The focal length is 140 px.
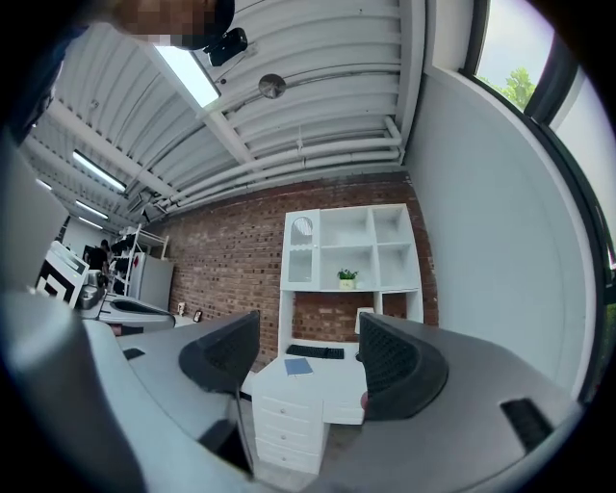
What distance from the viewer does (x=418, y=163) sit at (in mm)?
1154

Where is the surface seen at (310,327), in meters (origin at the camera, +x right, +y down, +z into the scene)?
(0.024, 0.754, 1.193)

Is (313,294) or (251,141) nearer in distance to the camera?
(313,294)

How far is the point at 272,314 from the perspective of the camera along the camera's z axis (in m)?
1.312

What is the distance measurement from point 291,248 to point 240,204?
4.203ft

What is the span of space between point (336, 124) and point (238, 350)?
191.1 cm

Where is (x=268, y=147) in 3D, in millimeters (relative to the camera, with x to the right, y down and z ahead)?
(-504, -1220, 1618)

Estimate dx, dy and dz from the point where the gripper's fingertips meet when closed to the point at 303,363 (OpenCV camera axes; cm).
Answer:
(-2.0, 73.6, 69.0)

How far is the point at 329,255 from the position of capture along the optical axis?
127.2 cm

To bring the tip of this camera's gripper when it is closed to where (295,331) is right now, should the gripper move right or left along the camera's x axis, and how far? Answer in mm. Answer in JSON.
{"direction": "left", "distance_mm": 101}

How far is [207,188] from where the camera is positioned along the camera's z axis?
1.837 metres

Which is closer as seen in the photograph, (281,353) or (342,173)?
(281,353)

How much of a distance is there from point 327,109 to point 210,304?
258.0 centimetres

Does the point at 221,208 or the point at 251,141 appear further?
the point at 221,208

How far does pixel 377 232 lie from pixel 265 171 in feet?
4.528

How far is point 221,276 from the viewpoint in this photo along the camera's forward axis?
160.0 centimetres

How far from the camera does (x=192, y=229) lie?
206.4cm

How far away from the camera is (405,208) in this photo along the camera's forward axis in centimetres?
101.5

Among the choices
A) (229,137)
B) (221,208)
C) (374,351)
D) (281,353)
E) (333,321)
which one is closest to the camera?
(374,351)

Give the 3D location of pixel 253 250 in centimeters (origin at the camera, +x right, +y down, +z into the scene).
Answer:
(-61.6, 8.1, 159.4)

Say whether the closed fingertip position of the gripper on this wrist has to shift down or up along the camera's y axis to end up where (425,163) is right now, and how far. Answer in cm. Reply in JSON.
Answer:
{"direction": "up", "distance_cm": 80.2}

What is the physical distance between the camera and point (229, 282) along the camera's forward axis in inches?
60.88

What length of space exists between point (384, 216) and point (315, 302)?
38.62 inches

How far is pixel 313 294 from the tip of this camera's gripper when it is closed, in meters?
1.249

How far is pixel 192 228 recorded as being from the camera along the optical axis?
207.3 centimetres

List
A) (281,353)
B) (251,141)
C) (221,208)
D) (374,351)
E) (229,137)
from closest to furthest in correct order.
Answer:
(374,351), (281,353), (229,137), (251,141), (221,208)

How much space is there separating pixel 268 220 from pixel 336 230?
82.3cm
